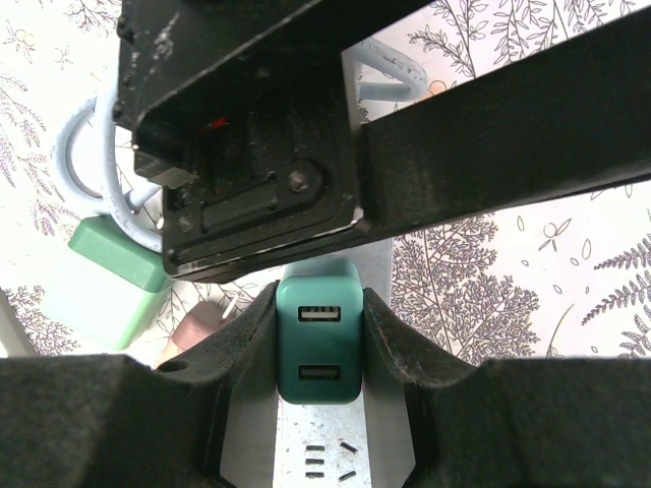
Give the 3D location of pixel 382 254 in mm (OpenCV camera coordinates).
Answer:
(23, 5, 163)

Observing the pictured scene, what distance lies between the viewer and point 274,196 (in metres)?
0.074

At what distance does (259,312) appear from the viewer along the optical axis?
11.2cm

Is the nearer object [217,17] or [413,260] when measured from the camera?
[217,17]

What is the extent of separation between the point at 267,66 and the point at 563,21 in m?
0.181

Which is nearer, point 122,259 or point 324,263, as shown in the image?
point 324,263

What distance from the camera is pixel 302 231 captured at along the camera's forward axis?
72 millimetres

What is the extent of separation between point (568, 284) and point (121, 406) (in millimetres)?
210

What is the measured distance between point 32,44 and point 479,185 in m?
0.207

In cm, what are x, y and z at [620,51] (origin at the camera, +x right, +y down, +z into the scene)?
(3.9, -2.5, 5.3)

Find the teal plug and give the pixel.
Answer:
(319, 352)

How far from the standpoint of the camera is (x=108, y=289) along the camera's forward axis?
0.163 meters

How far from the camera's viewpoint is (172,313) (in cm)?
19.1

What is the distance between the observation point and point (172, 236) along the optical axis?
0.090 m

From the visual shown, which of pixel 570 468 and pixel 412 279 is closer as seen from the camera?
pixel 570 468

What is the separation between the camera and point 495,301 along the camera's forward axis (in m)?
0.195

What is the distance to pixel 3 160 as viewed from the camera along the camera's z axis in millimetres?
181

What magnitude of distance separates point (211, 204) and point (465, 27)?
0.157 m
